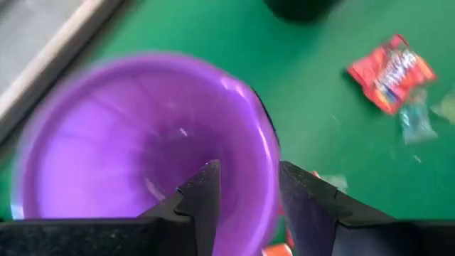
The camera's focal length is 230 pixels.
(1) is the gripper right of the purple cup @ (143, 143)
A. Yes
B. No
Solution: A. Yes
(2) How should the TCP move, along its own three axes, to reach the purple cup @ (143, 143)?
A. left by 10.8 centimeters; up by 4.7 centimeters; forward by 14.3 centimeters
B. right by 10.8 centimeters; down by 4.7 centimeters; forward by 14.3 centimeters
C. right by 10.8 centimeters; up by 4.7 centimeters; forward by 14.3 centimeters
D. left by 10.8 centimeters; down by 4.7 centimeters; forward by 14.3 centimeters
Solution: D. left by 10.8 centimeters; down by 4.7 centimeters; forward by 14.3 centimeters
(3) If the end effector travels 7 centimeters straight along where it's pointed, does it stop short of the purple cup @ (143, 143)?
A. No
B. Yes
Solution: B. Yes
